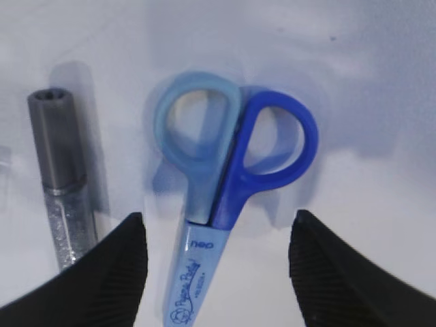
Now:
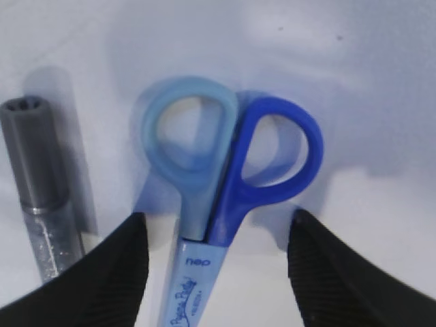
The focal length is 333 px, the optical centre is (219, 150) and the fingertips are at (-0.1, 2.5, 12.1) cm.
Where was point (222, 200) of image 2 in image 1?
[225, 186]
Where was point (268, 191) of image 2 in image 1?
[267, 179]
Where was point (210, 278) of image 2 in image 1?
[213, 260]
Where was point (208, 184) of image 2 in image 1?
[212, 172]
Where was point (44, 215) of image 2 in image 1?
[63, 196]
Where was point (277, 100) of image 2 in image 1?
[277, 94]
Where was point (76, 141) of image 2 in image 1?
[94, 130]
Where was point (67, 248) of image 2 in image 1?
[82, 227]
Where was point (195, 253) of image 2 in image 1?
[199, 236]
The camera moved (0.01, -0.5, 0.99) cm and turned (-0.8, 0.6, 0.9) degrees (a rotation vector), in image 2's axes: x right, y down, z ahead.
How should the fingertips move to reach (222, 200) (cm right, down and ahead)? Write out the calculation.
Match in image 1: (225, 186)
Lens distortion: small
Without the rotation = (225, 186) rotated by (0.8, -0.6, -0.9) degrees = (222, 181)
Shift in y = 181 - 200 = -19 px
Pixels from centre = 181 - 150 = 31 px
Depth = (focal length * move down - pixels from centre * move ahead) / shift = (333 * (-0.5) - 31 * 0.99) / (-19) = (-166.5 - 30.69) / (-19) = -197.19 / (-19) = 10.4 cm
Right of the camera = (x - centre x) * depth / focal length = (222 - 219) * 10.4 / 333 = 0.1 cm
Down from the camera = (y - centre y) * depth / focal length = (200 - 150) * 10.4 / 333 = 1.6 cm
From the fingertips = (right, down, depth) - fingertips = (0.1, 1.6, 10.4) - (-0.1, 2.5, 12.1) = (0.2, -0.9, -1.7) cm
Is that point where the fingertips would close? maybe
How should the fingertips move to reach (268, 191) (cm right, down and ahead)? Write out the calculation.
Match in image 1: (267, 179)
Lens distortion: small
Without the rotation = (267, 179) rotated by (0.8, -0.6, -0.9) degrees = (264, 174)
Shift in y = 174 - 191 = -17 px
Pixels from centre = 174 - 150 = 24 px
Depth = (focal length * move down - pixels from centre * move ahead) / shift = (333 * (-0.5) - 24 * 0.99) / (-17) = (-166.5 - 23.76) / (-17) = -190.26 / (-17) = 11.2 cm
Right of the camera = (x - centre x) * depth / focal length = (268 - 219) * 11.2 / 333 = 1.6 cm
Down from the camera = (y - centre y) * depth / focal length = (191 - 150) * 11.2 / 333 = 1.4 cm
From the fingertips = (right, down, depth) - fingertips = (1.6, 1.4, 11.2) - (-0.1, 2.5, 12.1) = (1.7, -1.1, -0.9) cm
Is that point where the fingertips would close? maybe
